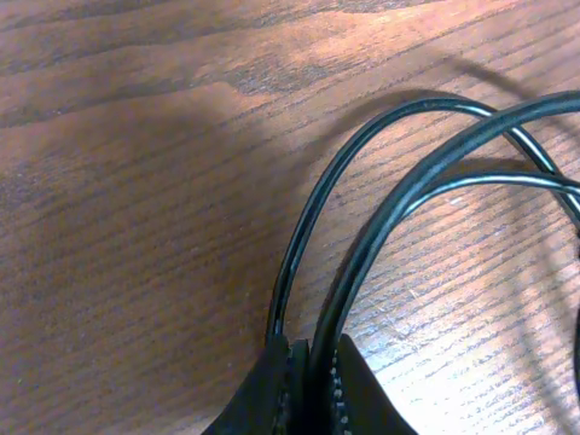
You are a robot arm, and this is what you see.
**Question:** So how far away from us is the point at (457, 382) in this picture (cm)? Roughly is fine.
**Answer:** Approximately 12 cm.

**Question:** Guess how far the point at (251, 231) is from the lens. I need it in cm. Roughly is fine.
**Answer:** I'd say 12 cm.

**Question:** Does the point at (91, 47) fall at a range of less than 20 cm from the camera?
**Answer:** Yep

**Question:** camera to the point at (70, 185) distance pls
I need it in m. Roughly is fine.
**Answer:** Looks like 0.11 m.

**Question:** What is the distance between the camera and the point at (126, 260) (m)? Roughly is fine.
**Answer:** 0.11 m, roughly.

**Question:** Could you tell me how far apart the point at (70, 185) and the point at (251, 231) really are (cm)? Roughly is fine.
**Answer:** Straight line: 5 cm.

